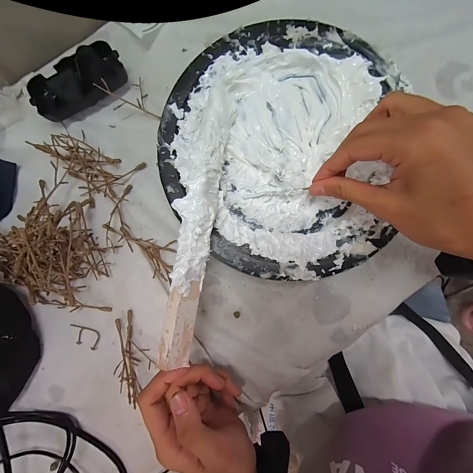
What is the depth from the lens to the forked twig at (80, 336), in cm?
26.4
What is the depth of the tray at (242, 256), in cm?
24.8
